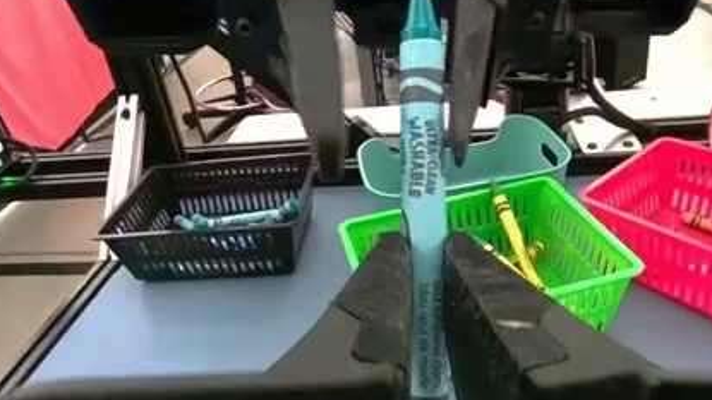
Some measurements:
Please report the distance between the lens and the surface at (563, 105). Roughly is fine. 0.49 metres
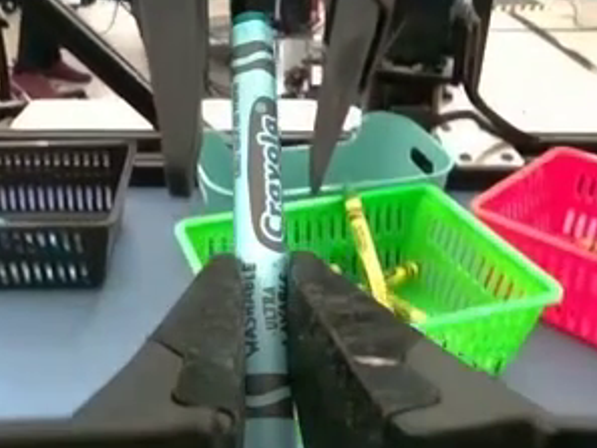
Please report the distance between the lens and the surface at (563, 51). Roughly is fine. 3.37 metres
